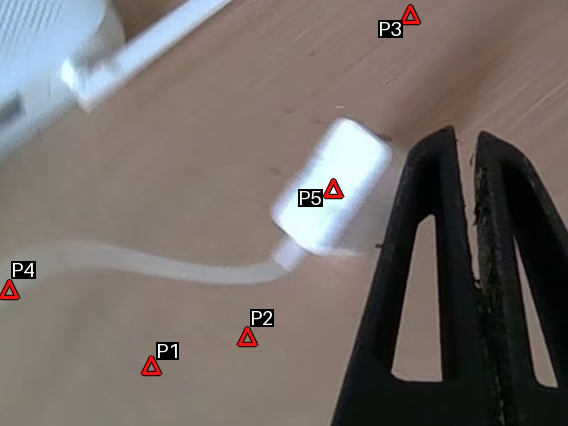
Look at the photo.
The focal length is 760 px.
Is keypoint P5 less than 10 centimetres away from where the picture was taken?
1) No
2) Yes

1

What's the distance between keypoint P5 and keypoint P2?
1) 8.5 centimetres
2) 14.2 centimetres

1

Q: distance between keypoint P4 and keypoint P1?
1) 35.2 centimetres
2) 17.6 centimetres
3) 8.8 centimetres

3

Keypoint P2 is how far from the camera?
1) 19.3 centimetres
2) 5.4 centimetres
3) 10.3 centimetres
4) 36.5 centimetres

4

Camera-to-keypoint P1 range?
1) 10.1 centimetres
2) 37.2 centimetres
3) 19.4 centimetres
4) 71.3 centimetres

2

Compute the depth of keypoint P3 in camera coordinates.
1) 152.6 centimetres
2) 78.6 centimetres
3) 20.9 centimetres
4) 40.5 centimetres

4

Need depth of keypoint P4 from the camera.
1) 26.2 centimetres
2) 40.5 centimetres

2

